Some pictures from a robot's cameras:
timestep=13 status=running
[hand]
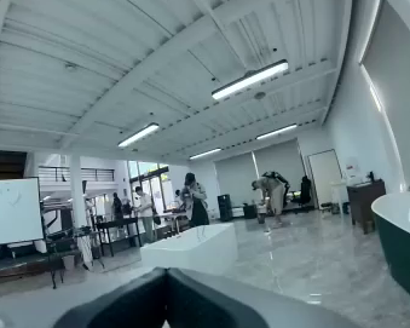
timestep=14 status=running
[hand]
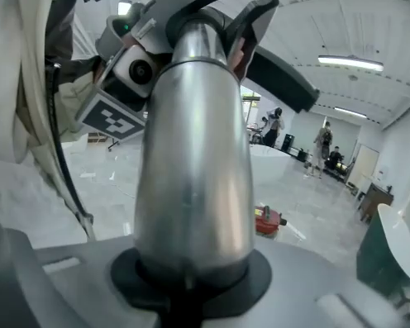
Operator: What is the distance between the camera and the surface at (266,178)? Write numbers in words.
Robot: eight feet
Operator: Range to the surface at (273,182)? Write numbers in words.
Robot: eight feet
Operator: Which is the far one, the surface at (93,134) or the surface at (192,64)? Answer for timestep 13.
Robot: the surface at (93,134)
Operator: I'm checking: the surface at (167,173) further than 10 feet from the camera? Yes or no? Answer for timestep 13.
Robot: yes
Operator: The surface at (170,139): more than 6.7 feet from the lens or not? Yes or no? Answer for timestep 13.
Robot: yes
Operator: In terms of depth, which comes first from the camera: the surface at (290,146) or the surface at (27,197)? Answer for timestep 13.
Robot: the surface at (27,197)
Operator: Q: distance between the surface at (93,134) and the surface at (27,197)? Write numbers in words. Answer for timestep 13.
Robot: seven feet
